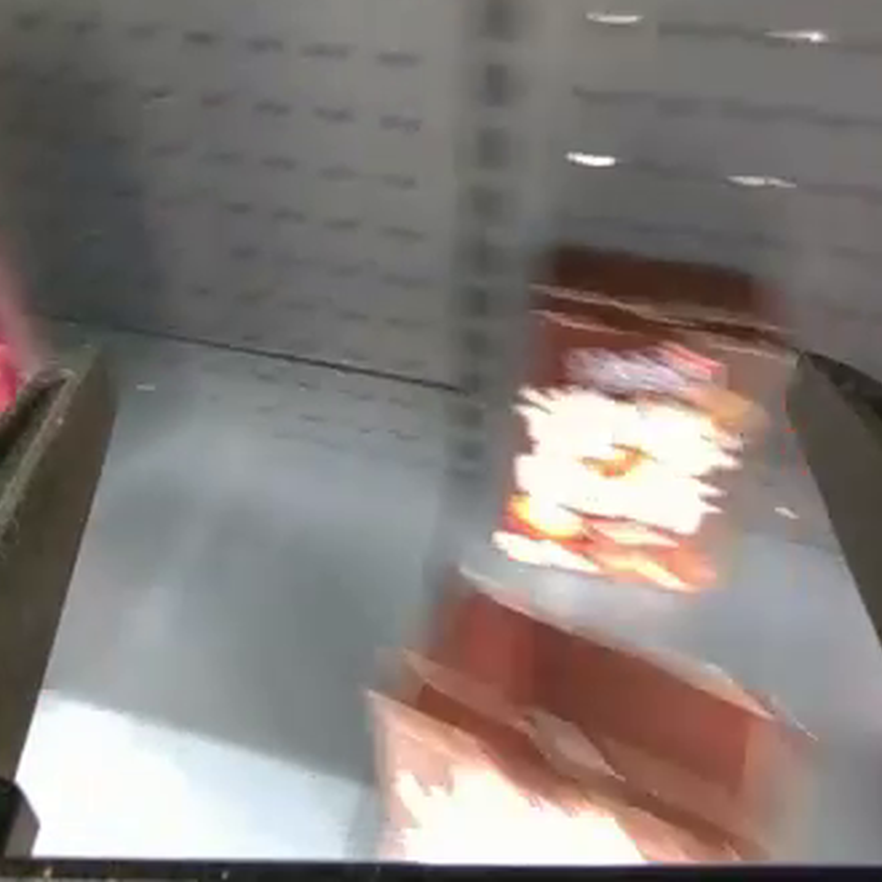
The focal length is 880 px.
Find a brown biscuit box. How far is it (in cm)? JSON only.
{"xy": [648, 410], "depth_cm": 33.9}
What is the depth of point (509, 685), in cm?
22.4
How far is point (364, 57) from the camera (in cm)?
31.9
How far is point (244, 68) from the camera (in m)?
0.34
